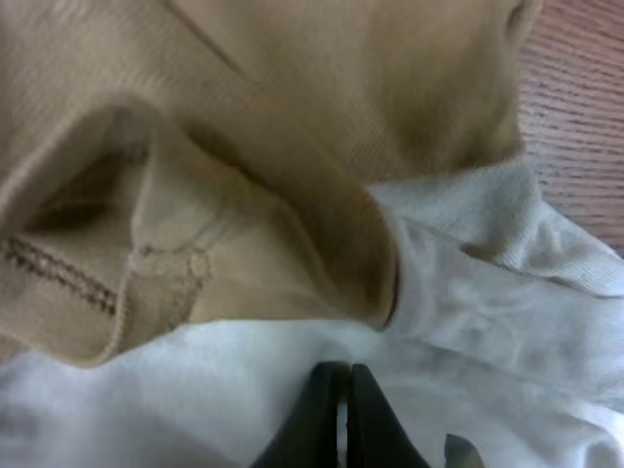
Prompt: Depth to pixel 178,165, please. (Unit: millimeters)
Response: Approx. 73 millimeters

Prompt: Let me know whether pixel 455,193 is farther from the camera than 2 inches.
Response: Yes

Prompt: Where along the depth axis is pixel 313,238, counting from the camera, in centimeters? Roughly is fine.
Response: Approx. 8 centimeters

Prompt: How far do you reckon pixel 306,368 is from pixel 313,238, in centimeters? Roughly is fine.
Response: Approx. 3 centimeters

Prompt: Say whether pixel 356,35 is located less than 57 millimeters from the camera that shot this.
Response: No

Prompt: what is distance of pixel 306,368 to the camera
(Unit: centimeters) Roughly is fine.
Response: Approx. 9 centimeters

